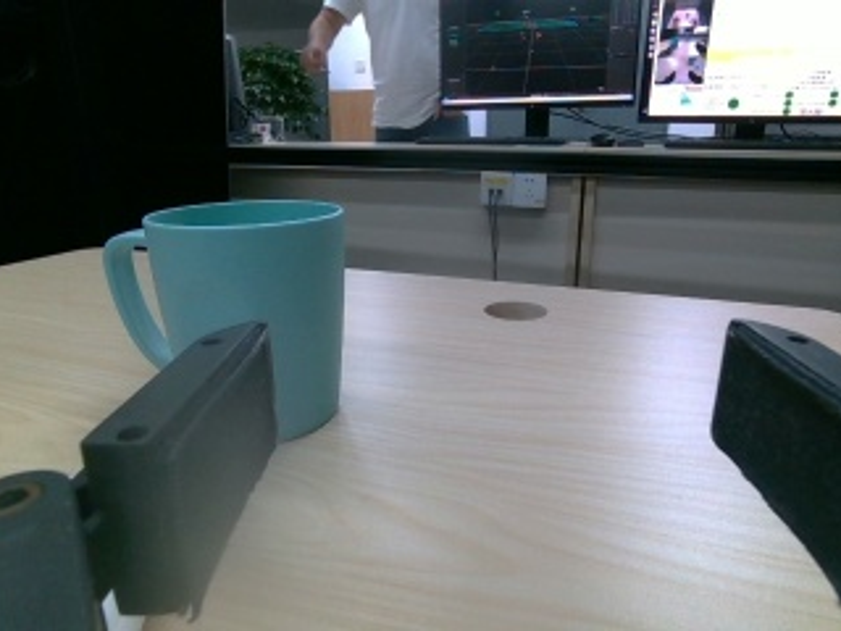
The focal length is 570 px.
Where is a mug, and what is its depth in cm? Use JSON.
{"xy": [243, 306], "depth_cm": 23.0}
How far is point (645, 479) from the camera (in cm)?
23.3
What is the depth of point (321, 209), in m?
0.282
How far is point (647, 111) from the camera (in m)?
1.590
